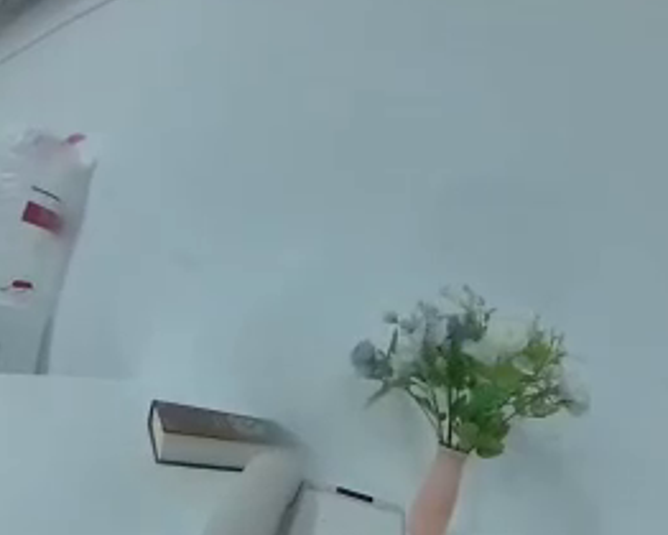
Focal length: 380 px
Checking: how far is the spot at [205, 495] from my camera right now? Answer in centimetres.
38 centimetres
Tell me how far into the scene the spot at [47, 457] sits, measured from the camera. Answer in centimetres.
35 centimetres
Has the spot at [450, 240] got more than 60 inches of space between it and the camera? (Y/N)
N
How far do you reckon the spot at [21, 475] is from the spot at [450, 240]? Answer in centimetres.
68 centimetres
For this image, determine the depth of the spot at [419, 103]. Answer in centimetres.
77 centimetres
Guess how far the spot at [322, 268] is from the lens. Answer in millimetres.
731 millimetres
